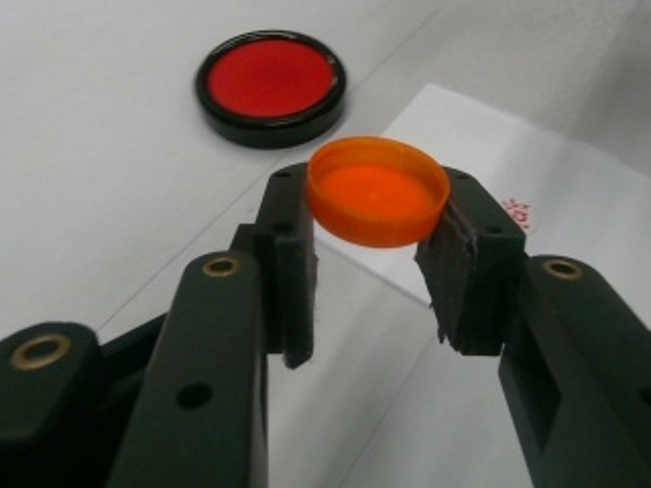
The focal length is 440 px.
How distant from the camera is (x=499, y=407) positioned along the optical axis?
5.30 inches

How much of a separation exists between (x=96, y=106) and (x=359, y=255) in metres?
0.14

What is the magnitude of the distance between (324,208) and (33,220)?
151 millimetres

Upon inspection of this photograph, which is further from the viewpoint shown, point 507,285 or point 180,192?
point 180,192

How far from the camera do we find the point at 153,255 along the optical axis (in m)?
0.17

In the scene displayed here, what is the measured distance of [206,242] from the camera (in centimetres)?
16.8

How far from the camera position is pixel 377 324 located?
0.15 meters

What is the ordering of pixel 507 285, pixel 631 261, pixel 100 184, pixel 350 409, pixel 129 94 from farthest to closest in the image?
pixel 129 94
pixel 100 184
pixel 631 261
pixel 350 409
pixel 507 285

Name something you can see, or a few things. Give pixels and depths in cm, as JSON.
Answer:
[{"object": "orange cap", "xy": [377, 190], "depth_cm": 7.8}]

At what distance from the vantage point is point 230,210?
0.576ft

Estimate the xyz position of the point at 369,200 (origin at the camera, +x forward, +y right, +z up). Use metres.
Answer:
(0.076, 0.008, 0.008)

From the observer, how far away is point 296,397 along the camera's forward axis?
0.450 ft

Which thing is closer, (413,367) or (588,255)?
(413,367)

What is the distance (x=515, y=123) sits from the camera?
20.1 cm

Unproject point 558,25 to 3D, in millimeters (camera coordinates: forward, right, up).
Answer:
(243, 131, 123)

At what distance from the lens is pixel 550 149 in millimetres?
192

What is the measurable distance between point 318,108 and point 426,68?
0.07 meters

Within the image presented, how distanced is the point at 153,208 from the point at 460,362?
0.422 ft
